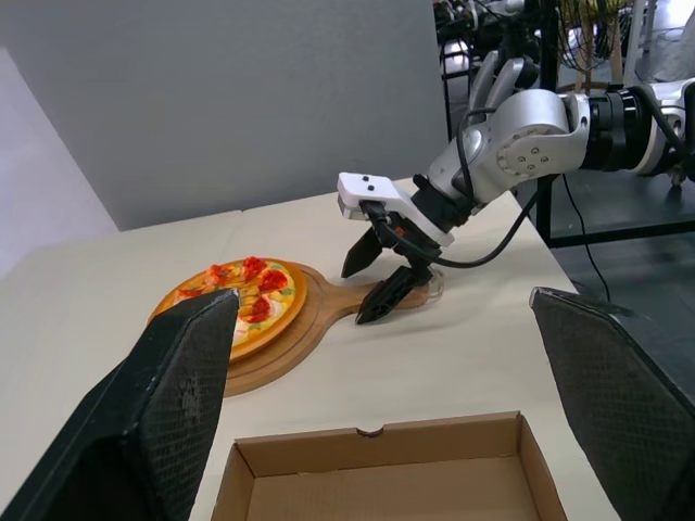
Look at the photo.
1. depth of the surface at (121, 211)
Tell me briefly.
81.1 centimeters.
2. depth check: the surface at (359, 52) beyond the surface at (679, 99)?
yes
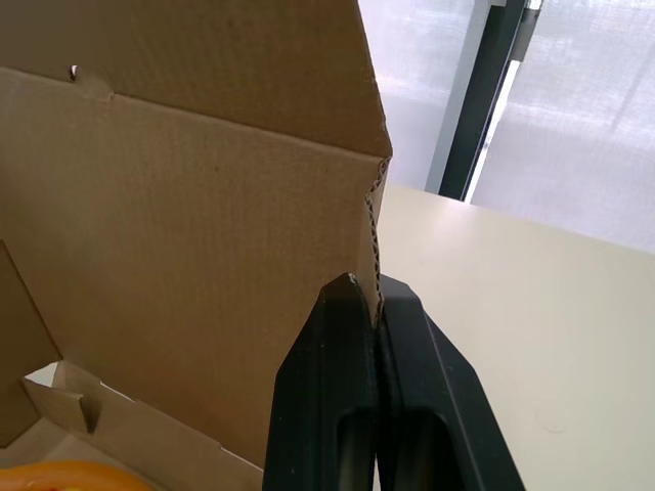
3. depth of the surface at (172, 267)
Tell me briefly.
14.5 centimeters.
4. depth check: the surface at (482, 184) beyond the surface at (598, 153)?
yes
